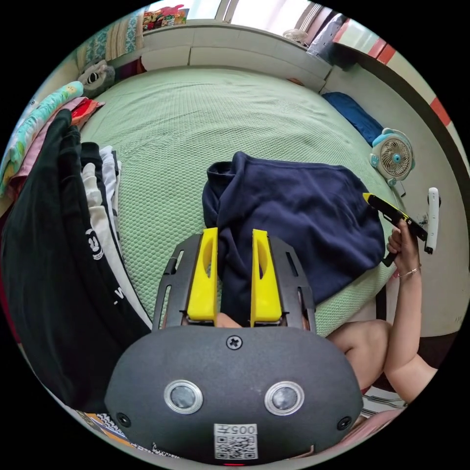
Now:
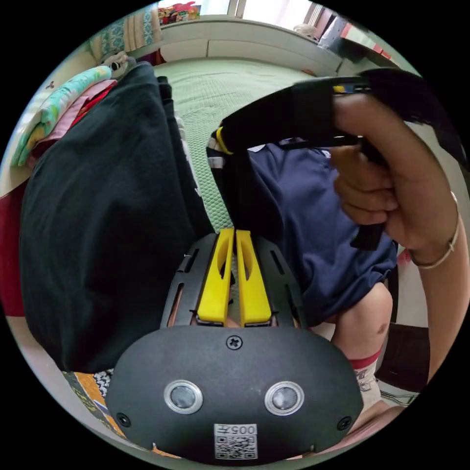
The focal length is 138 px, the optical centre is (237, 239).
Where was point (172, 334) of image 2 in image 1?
on the gripper
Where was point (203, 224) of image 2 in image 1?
[132, 331]
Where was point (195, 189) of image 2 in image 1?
[116, 294]
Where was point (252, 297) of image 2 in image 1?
moved
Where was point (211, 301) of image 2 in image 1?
moved
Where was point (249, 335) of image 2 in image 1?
on the gripper
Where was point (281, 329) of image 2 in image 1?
on the gripper
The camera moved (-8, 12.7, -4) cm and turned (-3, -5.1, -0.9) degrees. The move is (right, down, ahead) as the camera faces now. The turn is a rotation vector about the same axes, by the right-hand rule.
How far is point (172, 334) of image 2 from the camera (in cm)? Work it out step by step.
In image 1: it moves with the camera, so can't triangulate
Estimated depth: about 4.7 cm
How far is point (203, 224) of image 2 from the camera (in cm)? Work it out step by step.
In image 1: (132, 331)
Lens distortion: too large to triangulate
Estimated depth: about 17.6 cm
